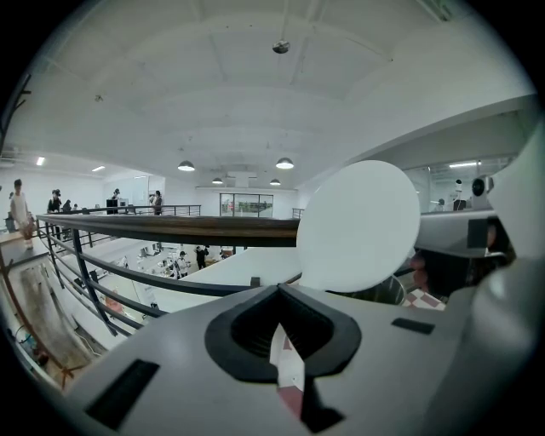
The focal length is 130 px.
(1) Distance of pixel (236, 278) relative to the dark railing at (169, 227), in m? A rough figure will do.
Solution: 1.84
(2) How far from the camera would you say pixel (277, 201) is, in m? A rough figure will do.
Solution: 6.29
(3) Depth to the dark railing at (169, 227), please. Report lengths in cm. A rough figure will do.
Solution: 30
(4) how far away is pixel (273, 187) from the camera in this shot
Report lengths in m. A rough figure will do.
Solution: 6.35
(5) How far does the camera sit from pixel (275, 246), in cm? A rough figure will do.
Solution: 34
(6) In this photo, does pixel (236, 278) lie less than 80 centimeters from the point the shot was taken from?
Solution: no
